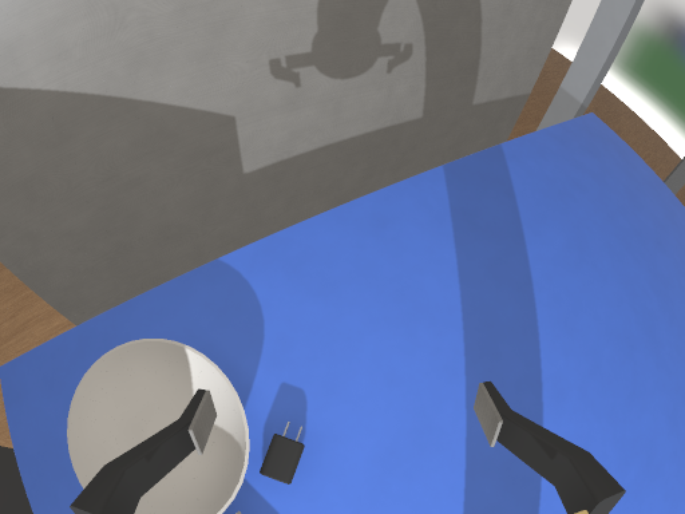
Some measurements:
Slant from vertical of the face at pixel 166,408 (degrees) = 90
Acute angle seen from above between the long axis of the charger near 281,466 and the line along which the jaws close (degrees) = 71
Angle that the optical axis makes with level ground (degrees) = 57
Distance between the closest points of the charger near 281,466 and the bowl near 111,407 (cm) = 1.9
